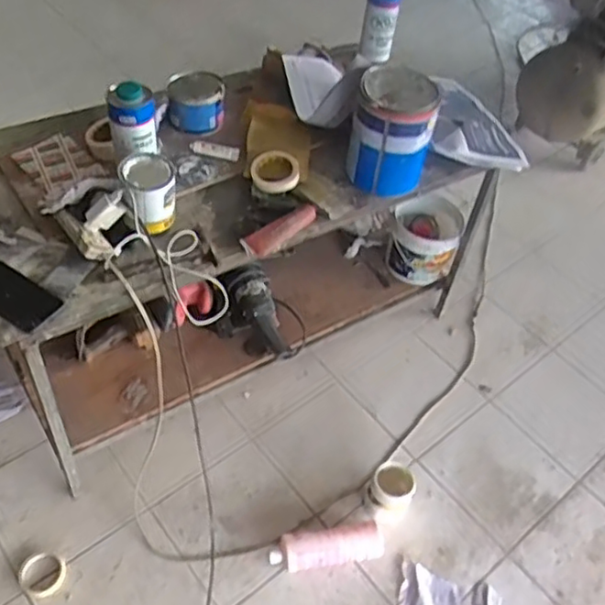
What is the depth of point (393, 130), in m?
1.286
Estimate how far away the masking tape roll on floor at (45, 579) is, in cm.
136.8
